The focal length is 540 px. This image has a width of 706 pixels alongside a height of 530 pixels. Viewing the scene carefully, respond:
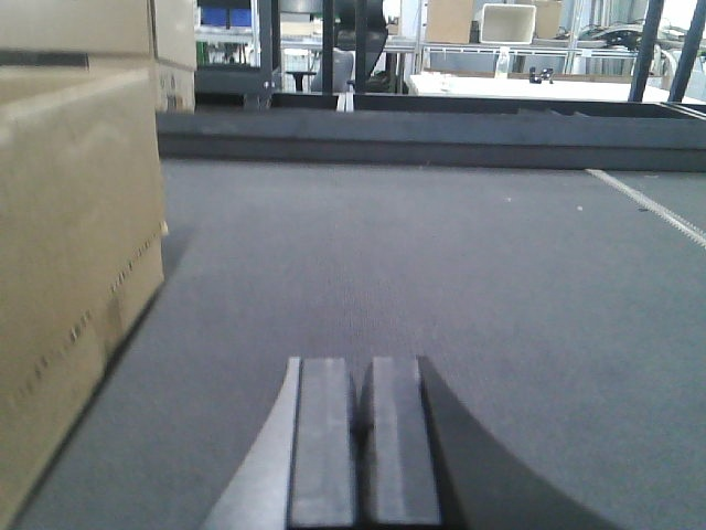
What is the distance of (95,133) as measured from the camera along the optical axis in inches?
13.81

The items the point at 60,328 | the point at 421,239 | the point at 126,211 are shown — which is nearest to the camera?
the point at 60,328

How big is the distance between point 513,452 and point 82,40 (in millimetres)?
855

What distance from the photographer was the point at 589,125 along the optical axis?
932mm

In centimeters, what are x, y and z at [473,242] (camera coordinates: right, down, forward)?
(14.3, -0.6, 64.6)

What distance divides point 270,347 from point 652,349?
12.26 inches

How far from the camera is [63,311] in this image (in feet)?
1.037

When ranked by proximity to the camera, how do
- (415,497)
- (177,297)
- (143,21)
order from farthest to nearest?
(143,21) > (177,297) > (415,497)

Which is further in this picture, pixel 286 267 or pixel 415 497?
pixel 286 267

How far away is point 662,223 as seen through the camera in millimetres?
723

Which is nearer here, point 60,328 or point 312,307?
point 60,328

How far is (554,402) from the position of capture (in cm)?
38.8

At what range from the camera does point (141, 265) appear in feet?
1.497

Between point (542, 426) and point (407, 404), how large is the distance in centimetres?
30.4

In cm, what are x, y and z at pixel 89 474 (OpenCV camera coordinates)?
(-15.1, 13.0, 31.7)

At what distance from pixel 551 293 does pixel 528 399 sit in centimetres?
17.3

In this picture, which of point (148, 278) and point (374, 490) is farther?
point (148, 278)

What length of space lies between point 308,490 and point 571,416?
343mm

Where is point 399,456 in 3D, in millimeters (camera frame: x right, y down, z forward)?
(8, 33, 88)

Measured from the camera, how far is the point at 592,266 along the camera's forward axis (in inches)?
23.44

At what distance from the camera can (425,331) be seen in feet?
1.532

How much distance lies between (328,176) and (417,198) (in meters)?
0.159

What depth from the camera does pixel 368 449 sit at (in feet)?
0.295
